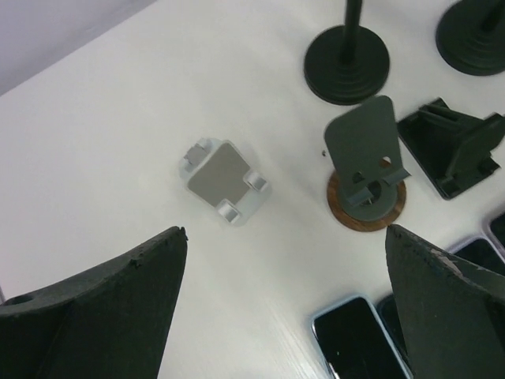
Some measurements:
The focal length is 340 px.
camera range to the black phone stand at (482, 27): 42.4 centimetres
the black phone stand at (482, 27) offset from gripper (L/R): 24.7 centimetres to the right
